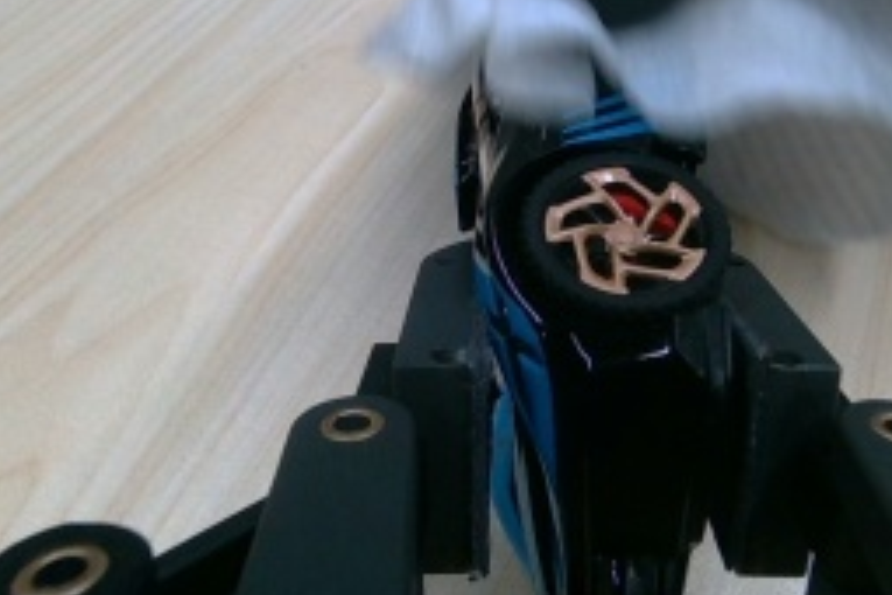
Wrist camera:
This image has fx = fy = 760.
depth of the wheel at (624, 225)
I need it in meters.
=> 0.070
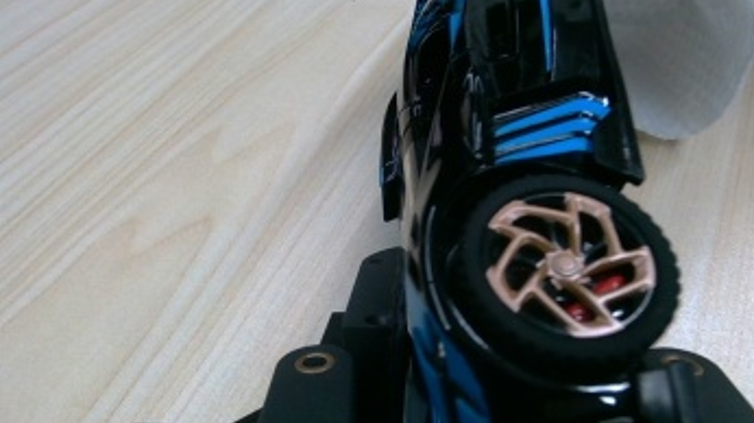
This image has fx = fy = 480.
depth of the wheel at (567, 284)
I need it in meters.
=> 0.065
